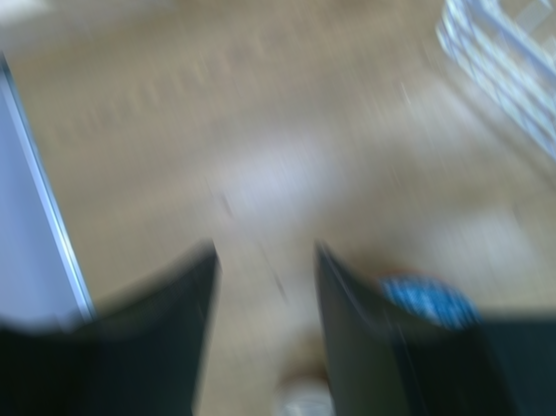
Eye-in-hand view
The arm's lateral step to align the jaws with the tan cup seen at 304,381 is 27 millimeters to the right.
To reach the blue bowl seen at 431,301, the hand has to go right.
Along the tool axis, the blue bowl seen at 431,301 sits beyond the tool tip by 17 millimeters.
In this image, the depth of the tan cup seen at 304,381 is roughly 295 millimeters.
